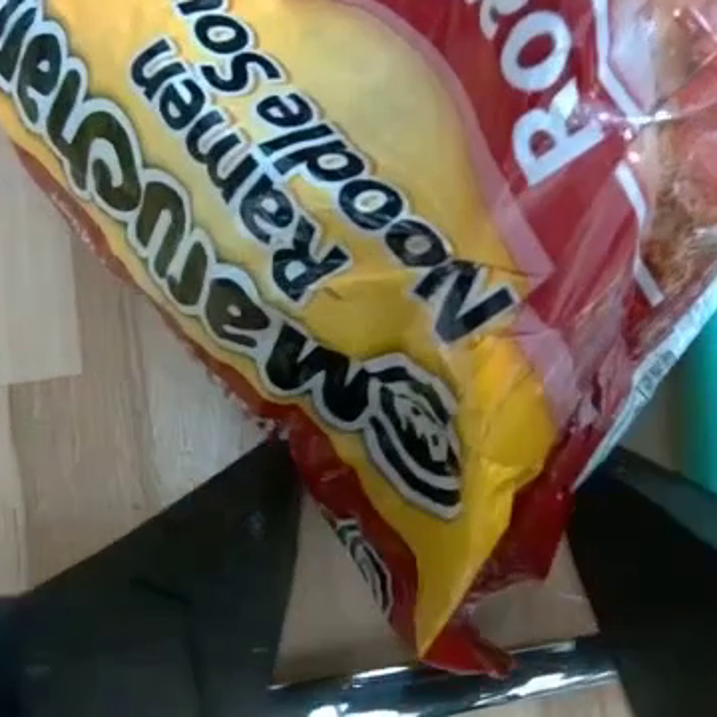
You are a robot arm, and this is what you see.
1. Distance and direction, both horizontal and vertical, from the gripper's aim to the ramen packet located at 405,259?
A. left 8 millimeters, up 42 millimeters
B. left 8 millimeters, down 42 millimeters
A.
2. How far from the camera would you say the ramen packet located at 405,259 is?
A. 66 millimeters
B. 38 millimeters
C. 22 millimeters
A.
